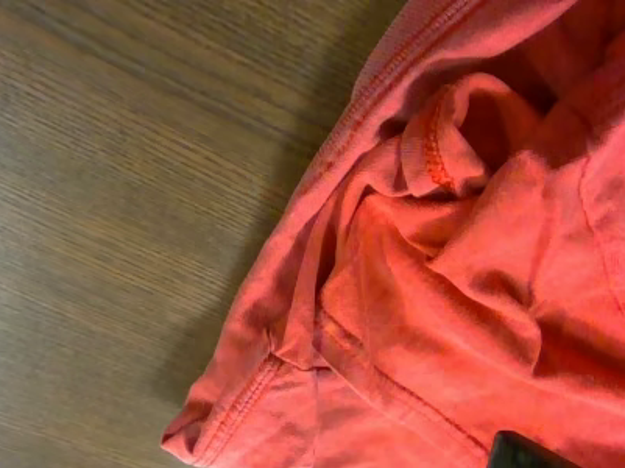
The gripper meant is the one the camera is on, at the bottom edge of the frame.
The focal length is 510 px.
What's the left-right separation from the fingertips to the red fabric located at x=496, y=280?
The TCP must translate sideways to align with the red fabric, by 9.4 centimeters to the right.
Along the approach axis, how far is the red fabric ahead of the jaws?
Counting only the direction the gripper points, the red fabric is ahead of the jaw tips by 9.9 centimeters.
